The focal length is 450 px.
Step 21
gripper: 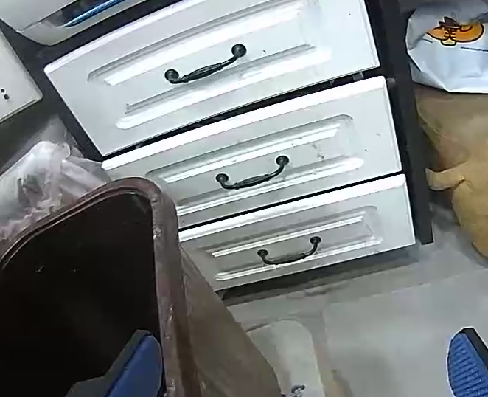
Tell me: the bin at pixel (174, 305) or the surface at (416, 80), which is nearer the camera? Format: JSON {"result": "bin at pixel (174, 305)"}
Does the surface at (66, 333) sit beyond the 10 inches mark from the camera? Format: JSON {"result": true}
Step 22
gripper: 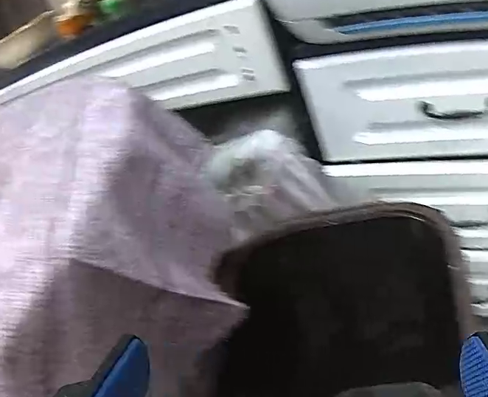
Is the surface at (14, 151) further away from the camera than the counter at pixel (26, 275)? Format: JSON {"result": true}
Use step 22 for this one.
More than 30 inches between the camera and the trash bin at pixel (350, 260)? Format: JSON {"result": false}
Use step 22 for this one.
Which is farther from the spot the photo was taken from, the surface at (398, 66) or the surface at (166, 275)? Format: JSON {"result": "surface at (398, 66)"}
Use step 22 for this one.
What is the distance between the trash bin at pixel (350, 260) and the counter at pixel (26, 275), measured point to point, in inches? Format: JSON {"result_in": 12.6}
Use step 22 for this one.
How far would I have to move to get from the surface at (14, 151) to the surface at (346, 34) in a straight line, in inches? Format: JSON {"result_in": 16.6}
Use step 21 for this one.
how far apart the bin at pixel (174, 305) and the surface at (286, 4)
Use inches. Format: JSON {"result_in": 15.5}
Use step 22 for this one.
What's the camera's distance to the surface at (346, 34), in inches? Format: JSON {"result_in": 21.7}
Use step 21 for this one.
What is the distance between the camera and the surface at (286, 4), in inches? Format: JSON {"result_in": 20.1}
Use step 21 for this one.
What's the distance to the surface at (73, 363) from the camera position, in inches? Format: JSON {"result_in": 17.9}
